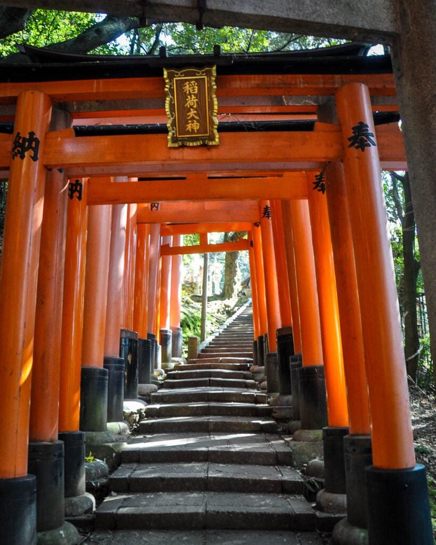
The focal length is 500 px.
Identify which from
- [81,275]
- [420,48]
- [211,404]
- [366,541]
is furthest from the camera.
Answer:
[211,404]

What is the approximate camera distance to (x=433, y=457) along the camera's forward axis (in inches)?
303

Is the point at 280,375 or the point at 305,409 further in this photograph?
the point at 280,375

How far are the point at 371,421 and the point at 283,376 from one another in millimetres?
4385

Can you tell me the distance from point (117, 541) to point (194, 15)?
454 cm

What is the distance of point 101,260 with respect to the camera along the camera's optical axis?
734 centimetres

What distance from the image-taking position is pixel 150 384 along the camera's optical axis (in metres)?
10.1

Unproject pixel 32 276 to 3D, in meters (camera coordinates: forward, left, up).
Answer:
(4.53, 1.67, -0.04)

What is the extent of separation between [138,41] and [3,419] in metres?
10.0

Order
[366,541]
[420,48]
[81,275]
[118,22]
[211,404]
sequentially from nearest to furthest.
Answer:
[420,48] < [366,541] < [81,275] < [211,404] < [118,22]

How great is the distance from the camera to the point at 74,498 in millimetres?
5176

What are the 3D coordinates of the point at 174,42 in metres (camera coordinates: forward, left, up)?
(12.13, 1.05, 5.56)

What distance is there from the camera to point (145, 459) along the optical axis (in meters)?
6.39

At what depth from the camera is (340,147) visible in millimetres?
4832

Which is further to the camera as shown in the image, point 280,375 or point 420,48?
point 280,375

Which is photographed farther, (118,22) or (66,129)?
(118,22)

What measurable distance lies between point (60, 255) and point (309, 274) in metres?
3.38

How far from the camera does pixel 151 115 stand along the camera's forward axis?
600 centimetres

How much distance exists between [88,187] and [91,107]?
1.32 meters

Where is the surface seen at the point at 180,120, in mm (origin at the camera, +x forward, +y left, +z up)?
(4781, 360, 1453)

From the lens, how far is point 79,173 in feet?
18.2

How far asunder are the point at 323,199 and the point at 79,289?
10.2ft

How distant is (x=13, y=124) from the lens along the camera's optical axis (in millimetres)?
5559
